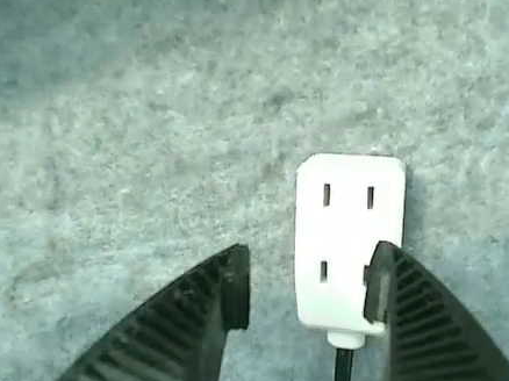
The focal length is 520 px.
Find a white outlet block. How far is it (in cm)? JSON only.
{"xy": [349, 220], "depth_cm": 14.5}
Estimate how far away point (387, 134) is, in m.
0.160
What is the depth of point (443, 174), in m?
0.160
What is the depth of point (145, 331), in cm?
9.3
